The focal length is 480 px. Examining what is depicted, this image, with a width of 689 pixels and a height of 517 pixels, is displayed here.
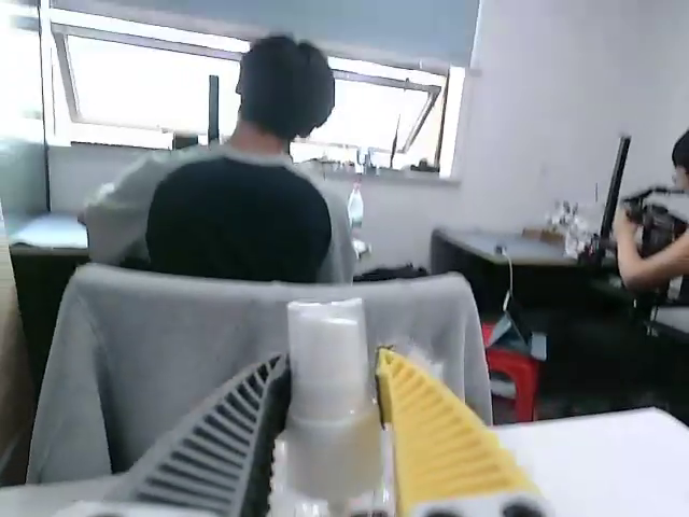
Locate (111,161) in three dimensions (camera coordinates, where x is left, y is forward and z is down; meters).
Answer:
(1.075, 2.237, -0.458)

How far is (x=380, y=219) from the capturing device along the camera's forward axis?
8.467ft

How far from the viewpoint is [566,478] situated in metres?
0.540

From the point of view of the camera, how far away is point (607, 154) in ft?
9.289

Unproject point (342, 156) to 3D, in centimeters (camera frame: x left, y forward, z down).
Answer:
(1.6, 238.0, -51.1)

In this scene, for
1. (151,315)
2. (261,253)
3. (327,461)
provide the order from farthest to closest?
(261,253) > (151,315) > (327,461)

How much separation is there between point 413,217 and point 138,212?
6.342ft

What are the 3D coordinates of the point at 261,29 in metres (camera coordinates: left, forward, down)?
(0.390, 2.242, -1.062)

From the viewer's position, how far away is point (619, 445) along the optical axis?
60.0 cm

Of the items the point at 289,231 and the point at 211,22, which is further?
the point at 211,22

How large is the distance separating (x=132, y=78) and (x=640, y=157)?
271.9cm

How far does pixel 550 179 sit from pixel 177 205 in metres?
2.466

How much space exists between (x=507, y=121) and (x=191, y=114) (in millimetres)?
1648

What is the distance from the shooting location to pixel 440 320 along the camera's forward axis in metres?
0.666

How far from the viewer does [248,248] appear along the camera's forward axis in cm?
82.7

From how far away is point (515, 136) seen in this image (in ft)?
8.777

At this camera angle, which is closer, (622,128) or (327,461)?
(327,461)

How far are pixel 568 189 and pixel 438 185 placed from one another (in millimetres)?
804

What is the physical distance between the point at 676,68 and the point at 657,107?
0.212 meters

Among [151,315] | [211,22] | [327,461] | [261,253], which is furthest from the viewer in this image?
[211,22]

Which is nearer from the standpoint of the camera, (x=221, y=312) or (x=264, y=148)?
(x=221, y=312)

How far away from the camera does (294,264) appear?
85.8cm

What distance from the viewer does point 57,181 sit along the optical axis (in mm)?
2193
